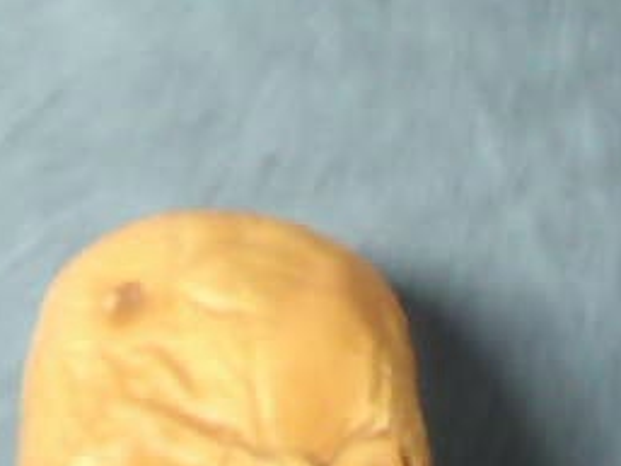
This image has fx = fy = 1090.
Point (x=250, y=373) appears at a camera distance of 4.3 in.
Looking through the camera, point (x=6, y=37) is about 7.2 in away.
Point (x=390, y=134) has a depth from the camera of 6.6 in.
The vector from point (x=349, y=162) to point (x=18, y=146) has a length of 2.1 in.
